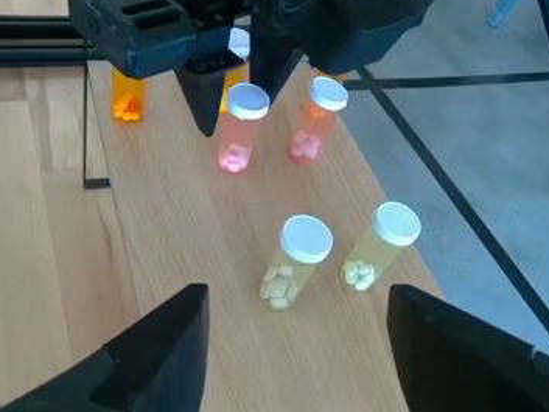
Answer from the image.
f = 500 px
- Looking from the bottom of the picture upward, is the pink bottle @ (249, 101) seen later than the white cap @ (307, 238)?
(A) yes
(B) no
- (A)
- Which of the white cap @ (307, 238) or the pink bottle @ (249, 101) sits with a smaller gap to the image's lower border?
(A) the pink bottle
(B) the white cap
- (B)
